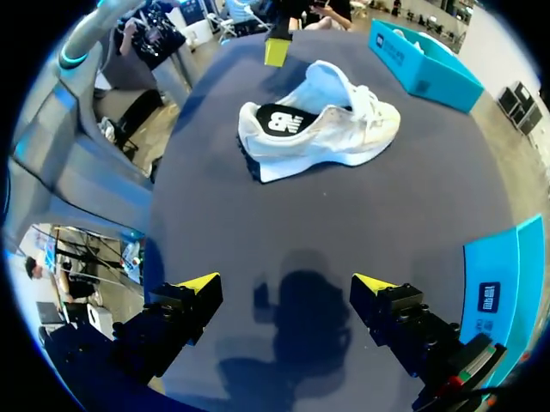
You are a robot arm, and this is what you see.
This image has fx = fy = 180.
the tongue located at [334, 84] distance to camera: 192 millimeters.
pixel [334, 342] range from camera: 210 millimeters.
distance camera to the dark insole located at [280, 121]: 235 millimeters.
pixel [146, 163] vs pixel [426, 181] farther: Pixel [146, 163].
3D dist the tongue located at [334, 84] to the dark insole located at [280, 121]: 94 millimeters.
pixel [302, 195] depth: 282 millimeters.
